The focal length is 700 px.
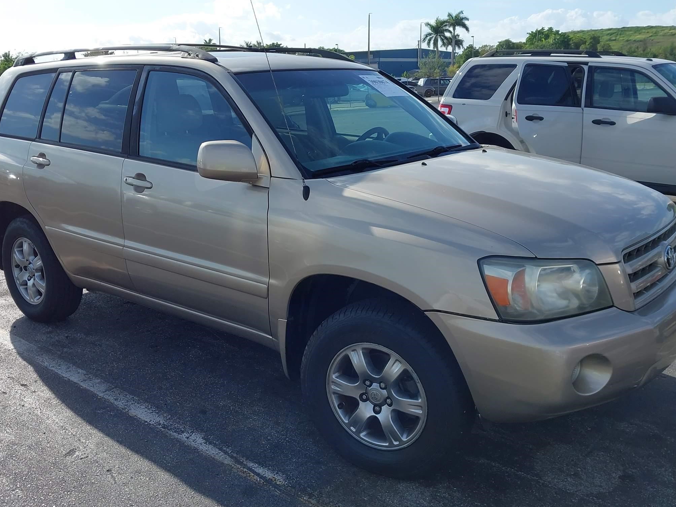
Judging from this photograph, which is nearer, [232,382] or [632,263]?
[632,263]

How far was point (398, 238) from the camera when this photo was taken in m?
2.89

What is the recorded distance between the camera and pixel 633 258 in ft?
9.71

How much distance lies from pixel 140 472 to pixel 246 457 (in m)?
0.49

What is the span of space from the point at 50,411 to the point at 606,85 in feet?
22.8

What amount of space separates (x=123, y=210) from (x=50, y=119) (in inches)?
43.8

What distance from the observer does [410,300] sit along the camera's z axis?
2853 mm

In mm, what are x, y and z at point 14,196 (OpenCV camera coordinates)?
(-2237, -392, 4756)

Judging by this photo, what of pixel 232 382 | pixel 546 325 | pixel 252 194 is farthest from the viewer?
pixel 232 382

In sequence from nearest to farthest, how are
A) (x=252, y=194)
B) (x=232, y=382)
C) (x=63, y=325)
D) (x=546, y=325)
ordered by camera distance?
(x=546, y=325)
(x=252, y=194)
(x=232, y=382)
(x=63, y=325)

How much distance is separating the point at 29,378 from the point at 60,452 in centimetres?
100

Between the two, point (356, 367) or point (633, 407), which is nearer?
point (356, 367)

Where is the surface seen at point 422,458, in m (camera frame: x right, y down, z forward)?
(0.36, 0.87, 2.95)

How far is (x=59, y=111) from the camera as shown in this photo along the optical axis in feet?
14.9

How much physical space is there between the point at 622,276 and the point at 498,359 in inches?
24.7

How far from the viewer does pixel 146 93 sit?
4002 millimetres

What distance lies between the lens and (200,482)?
3110mm

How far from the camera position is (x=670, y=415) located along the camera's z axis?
11.9ft

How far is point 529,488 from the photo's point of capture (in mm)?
3033

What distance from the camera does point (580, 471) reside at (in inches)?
125

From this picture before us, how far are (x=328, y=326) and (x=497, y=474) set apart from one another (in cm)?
101

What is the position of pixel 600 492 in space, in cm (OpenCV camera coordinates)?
(113, 102, 301)

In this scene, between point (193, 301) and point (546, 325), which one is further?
point (193, 301)
